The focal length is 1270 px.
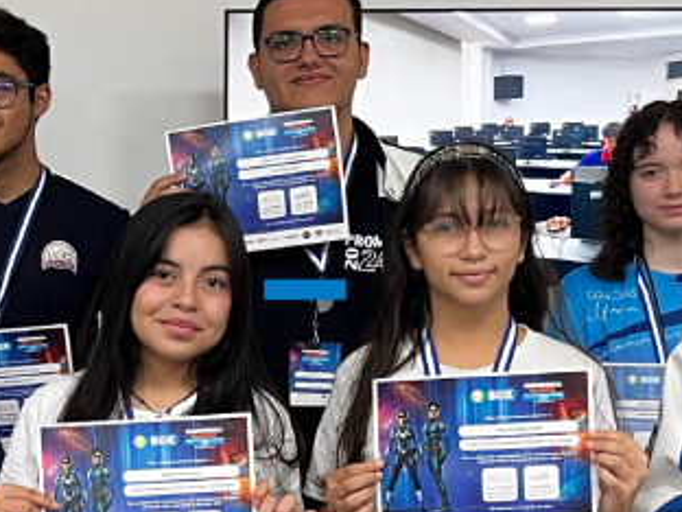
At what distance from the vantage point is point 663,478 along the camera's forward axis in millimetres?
2418

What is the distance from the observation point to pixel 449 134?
4.16 metres

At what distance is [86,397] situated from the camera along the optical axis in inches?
91.1

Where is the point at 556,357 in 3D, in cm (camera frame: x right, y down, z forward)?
(40, 19, 242)

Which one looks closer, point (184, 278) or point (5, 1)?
point (184, 278)

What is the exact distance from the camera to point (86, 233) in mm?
3322

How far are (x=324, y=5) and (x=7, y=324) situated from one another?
114 centimetres

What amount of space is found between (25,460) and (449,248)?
0.87 metres

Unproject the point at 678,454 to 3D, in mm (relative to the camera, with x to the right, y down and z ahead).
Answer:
(616, 368, 2404)

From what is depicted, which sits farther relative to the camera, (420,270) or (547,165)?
(547,165)

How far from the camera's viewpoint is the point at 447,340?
244 centimetres

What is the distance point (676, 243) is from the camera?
3.15 metres

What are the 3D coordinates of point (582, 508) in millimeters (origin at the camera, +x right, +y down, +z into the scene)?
(410, 436, 2212)

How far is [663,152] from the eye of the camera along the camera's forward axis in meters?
3.12

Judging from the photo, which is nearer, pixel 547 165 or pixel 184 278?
pixel 184 278

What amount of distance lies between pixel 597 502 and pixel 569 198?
6.27ft

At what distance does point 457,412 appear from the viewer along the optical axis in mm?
2193

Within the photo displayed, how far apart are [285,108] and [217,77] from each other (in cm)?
102

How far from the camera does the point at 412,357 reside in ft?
7.95

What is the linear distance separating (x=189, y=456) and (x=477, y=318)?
626mm

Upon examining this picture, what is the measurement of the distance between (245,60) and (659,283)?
1639 mm
